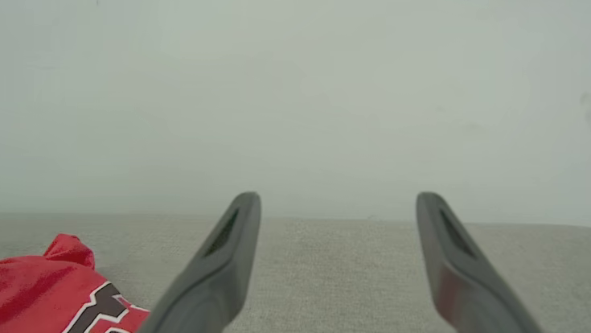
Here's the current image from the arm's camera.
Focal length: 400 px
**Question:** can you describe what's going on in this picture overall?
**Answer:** it's a close view over a rough grey surface with a plain pale wall-like backdrop behind it. two dark grey gripper fingers reach in from the bottom, with nothing held between them. a bunched-up red fabric item with a black and white design is partly visible at the lower left.

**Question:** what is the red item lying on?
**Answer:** the grey surface

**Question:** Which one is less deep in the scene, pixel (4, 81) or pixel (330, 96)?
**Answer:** pixel (330, 96)

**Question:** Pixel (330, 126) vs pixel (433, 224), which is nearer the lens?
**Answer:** pixel (433, 224)

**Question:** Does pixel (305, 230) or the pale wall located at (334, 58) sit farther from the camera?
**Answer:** the pale wall located at (334, 58)

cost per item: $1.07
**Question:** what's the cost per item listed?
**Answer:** $1.07

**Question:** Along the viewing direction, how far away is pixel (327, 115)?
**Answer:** 59.3 cm

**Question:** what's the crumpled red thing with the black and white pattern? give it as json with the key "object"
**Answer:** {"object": "piece of fabric, maybe a garment"}

